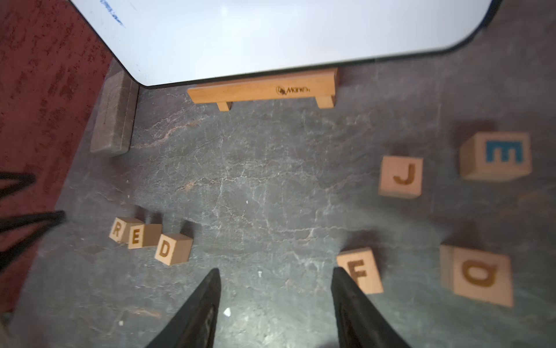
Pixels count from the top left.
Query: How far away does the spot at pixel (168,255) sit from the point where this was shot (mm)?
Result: It's 246 mm away.
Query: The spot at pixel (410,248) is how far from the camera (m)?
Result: About 0.176 m.
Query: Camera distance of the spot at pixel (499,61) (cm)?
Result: 18.1 cm or so.
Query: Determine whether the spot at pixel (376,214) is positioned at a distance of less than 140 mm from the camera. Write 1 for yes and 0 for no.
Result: 0
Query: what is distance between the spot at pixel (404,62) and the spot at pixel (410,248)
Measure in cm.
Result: It comes to 18.2 cm.
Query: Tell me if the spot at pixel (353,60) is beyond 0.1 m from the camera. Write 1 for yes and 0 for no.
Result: 1
